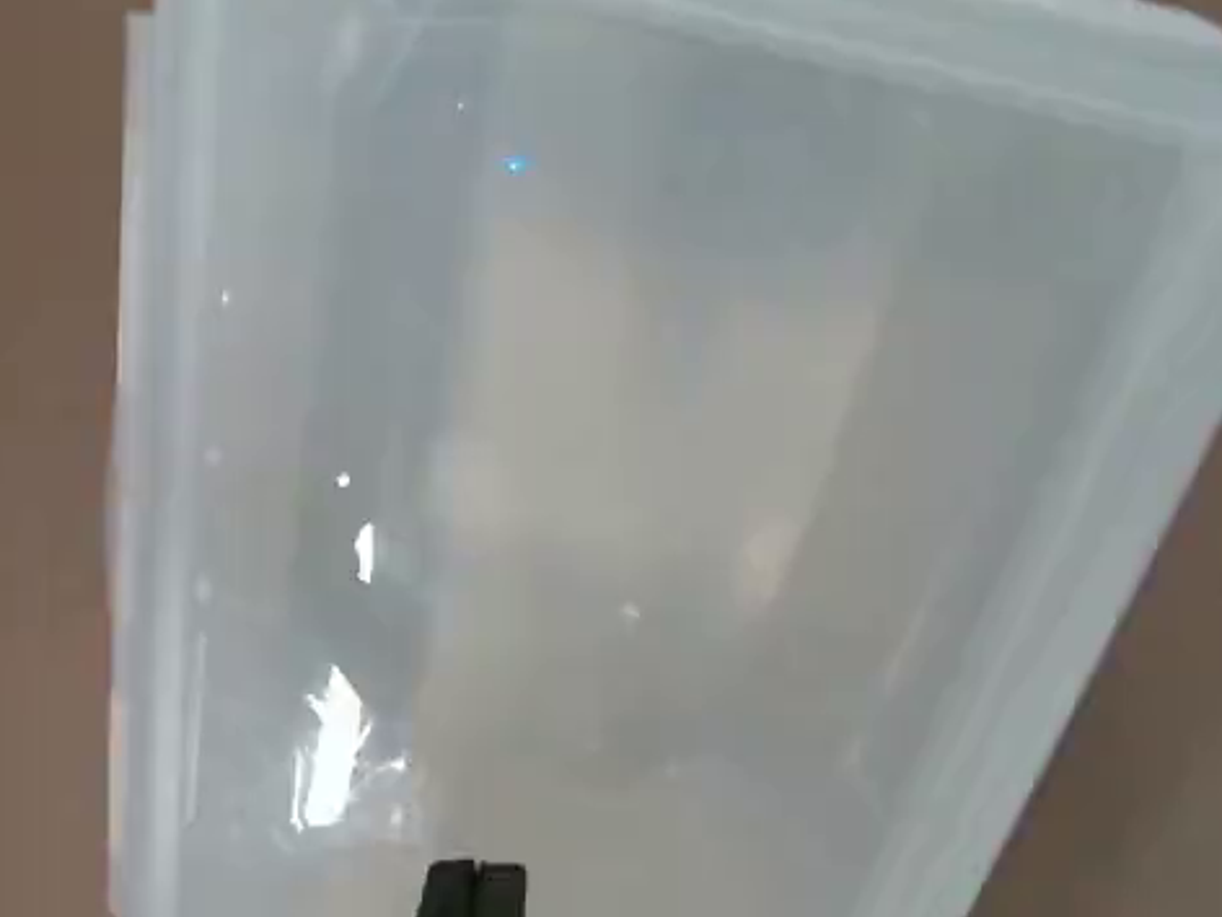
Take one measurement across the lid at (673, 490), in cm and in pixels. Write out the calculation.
Real span ≈ 28.8 cm
Opposite edges: (115, 470), (1174, 508)
Apparent span = √((1174 − 115)² + (508 − 470)²) = 1060 px
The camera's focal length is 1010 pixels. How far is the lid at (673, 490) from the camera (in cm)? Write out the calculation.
Distance = focal length × real span ÷ apparent span = 1010 × 28.8 ÷ 1060 = 27.4 cm
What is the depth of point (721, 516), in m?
0.259
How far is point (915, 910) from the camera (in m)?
0.308
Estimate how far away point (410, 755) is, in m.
0.290
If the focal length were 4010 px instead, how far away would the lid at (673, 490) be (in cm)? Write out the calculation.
Distance = focal length × real span ÷ apparent span = 4010 × 28.8 ÷ 1060 = 109.0 cm
